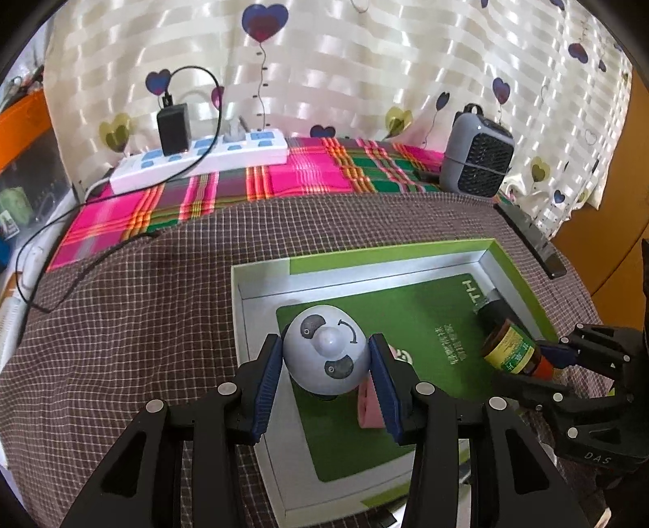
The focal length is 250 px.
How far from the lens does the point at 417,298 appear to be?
0.188 metres

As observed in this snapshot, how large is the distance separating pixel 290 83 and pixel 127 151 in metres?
0.297

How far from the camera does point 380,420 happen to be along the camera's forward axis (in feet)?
0.355

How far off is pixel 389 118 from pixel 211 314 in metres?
0.433

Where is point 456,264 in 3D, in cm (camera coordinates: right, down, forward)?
(12.6, -0.1, 21.6)

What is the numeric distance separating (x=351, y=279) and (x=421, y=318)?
2.43 inches

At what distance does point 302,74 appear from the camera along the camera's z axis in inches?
11.66

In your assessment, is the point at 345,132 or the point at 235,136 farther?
the point at 345,132

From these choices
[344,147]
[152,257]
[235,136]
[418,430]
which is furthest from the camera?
[344,147]

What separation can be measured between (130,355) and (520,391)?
25.2cm

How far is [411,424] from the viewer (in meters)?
0.062

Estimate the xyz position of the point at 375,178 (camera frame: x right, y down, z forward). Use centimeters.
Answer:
(6.9, -11.6, 32.0)

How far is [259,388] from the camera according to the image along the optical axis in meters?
0.076

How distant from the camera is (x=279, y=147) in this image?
0.980ft

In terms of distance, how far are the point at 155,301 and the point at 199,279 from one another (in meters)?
0.040

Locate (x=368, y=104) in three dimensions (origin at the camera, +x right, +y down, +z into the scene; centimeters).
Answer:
(7.6, -27.6, 36.5)

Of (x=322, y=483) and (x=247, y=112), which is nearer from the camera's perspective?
(x=322, y=483)

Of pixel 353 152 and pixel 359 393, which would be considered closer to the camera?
pixel 359 393

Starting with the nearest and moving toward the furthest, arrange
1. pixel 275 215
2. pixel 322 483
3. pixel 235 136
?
pixel 322 483 < pixel 275 215 < pixel 235 136

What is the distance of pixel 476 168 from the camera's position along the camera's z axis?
0.283 meters

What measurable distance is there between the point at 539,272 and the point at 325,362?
0.329 meters

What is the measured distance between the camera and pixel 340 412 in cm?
12.5

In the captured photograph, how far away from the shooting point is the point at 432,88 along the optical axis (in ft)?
1.093
